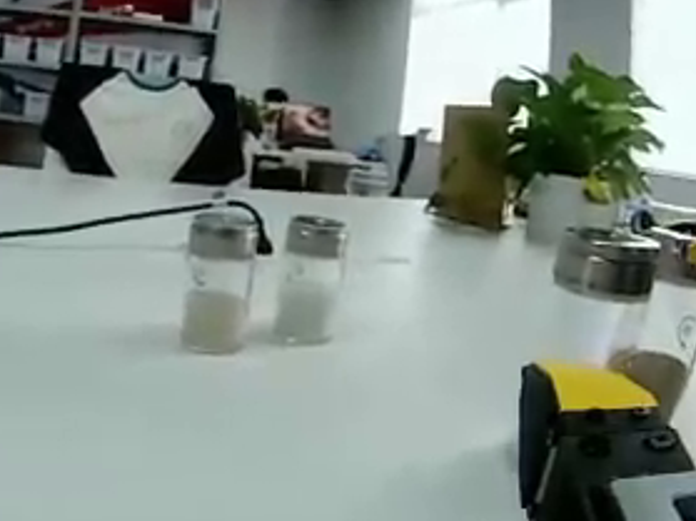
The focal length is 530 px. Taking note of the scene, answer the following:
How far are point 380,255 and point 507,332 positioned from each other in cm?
28.6

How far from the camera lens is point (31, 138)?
4042 millimetres

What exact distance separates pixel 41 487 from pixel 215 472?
76 millimetres

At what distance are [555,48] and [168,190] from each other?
2.721 m

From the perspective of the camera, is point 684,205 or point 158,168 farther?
point 684,205

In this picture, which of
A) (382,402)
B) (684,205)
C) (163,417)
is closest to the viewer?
(163,417)

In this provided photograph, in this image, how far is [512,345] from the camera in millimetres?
434

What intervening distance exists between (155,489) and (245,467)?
45mm

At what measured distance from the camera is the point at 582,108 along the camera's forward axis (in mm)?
897

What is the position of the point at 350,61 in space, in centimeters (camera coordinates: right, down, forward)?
(6.4, -200.7, 511.4)

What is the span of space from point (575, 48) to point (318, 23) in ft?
10.727

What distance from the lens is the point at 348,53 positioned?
5.150m

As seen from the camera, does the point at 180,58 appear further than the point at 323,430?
Yes

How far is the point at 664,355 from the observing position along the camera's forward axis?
0.266 meters

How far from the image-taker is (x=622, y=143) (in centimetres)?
90.3

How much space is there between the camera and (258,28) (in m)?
4.938

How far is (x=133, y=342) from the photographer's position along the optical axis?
0.329 meters

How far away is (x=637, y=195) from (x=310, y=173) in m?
2.573

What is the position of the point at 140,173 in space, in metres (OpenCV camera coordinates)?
(-0.464, -0.189, 1.111)

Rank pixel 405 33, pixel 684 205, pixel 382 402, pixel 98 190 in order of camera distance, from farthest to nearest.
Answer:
pixel 405 33 → pixel 684 205 → pixel 98 190 → pixel 382 402

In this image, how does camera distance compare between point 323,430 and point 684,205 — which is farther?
point 684,205

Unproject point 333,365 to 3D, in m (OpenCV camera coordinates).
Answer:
(-0.008, 0.072, 0.359)

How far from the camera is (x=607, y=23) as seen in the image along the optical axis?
8.203 feet
